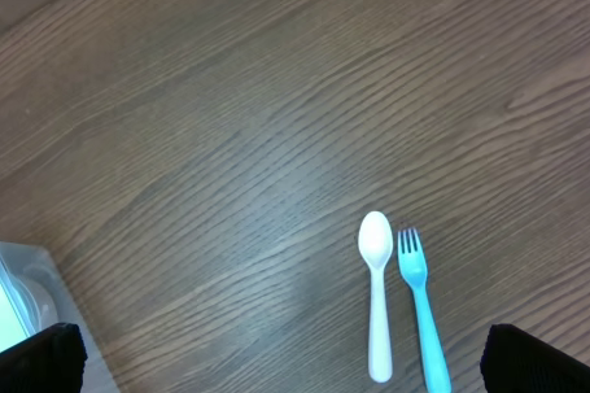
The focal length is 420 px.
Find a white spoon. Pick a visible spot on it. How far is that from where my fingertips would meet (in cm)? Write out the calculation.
Where the fingertips would meet: at (275, 348), depth ≈ 9.5 cm
White spoon: at (376, 234), depth ≈ 40.4 cm
Forward = object depth - fingertip depth = 40.4 - 9.5 = 30.9 cm
Right of the fingertips ≈ 9.6 cm
Down from the fingertips ≈ 0.4 cm
Straight-line distance = √(forward² + right² + down²) = √(30.9² + 9.6² + 0.4²) = 32.4 cm
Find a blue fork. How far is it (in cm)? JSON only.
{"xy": [411, 253], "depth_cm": 40.2}
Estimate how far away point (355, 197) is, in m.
0.424
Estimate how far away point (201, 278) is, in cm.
43.0
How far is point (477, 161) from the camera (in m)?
0.415
